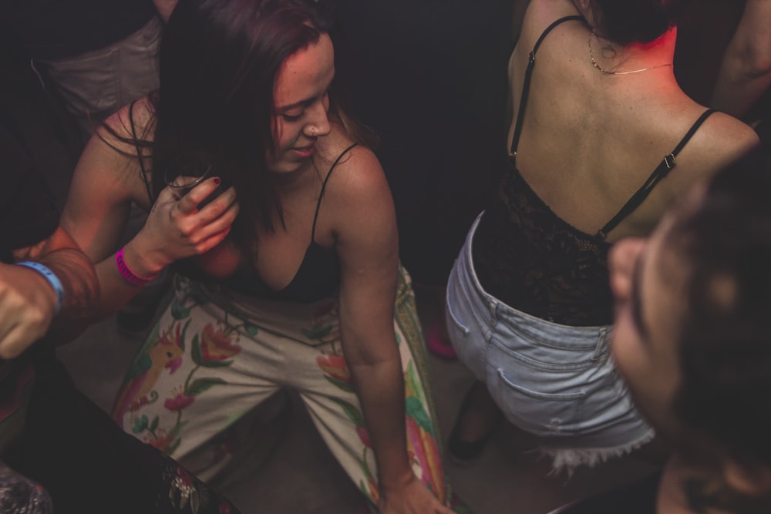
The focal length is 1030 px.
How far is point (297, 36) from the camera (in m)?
1.224
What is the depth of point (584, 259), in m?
1.382
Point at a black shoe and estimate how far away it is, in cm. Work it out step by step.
Position in the image: (461, 445)
Edge pixels: (462, 465), (474, 382)
Size in pixels = √((474 - 462)² + (465 - 382)²) = 84 px
Real size ≈ 14.7 cm
Depth = focal length · real size / size in pixels = 1030 · 14.7 / 84 = 180.2 cm
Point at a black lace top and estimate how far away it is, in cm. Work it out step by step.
Position in the image: (550, 243)
Edge pixels: (539, 317), (583, 18)
Size in pixels = √((583 - 539)² + (317 - 18)²) = 302 px
Real size ≈ 42.0 cm
Depth = focal length · real size / size in pixels = 1030 · 42.0 / 302 = 143.2 cm
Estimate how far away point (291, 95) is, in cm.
124.3
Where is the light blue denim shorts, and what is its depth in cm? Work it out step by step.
Position in the image: (543, 371)
Edge pixels: (448, 283), (628, 450)
Size in pixels = √((628 - 448)² + (450 - 283)²) = 246 px
Real size ≈ 36.0 cm
Depth = focal length · real size / size in pixels = 1030 · 36.0 / 246 = 150.7 cm
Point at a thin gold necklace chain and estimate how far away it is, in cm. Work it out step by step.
Position in the image: (628, 72)
Edge pixels: (589, 55), (673, 66)
Size in pixels = √((673 - 589)² + (66 - 55)²) = 85 px
Real size ≈ 10.9 cm
Depth = focal length · real size / size in pixels = 1030 · 10.9 / 85 = 132.1 cm
